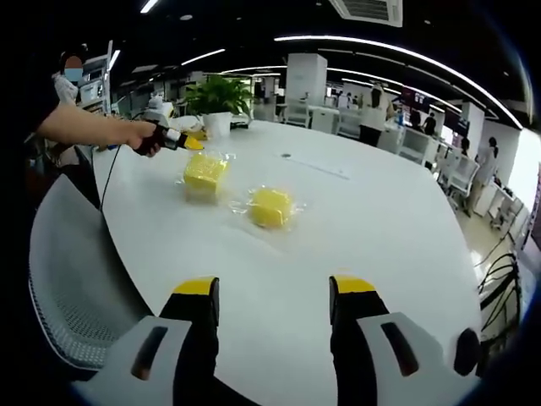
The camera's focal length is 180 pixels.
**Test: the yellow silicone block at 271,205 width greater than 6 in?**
no

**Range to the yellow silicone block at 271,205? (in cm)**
32

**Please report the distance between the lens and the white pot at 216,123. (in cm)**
80

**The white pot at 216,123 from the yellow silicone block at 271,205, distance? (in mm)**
675

